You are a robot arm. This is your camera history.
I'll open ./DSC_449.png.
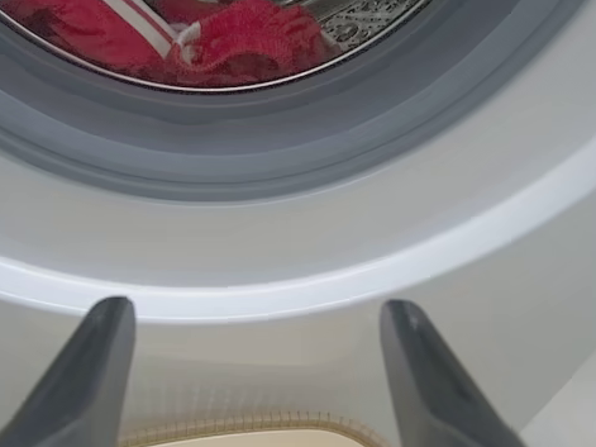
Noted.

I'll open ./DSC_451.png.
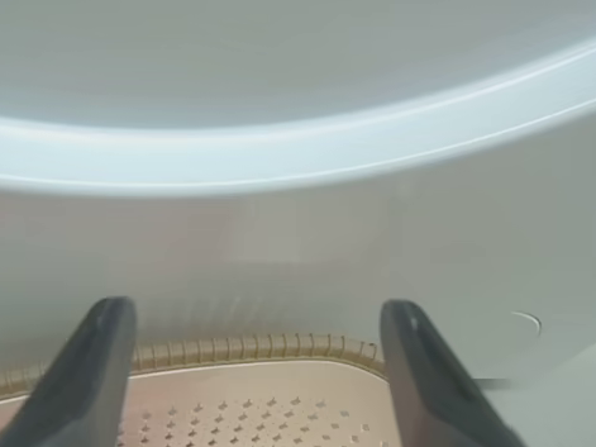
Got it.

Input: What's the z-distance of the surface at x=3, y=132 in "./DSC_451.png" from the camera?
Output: 7.0 inches
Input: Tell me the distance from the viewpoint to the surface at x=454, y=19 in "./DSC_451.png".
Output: 7.0 inches
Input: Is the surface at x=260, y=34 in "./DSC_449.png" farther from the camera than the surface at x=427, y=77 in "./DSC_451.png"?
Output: yep
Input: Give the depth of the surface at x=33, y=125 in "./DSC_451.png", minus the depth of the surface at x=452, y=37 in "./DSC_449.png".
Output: -3.4 inches
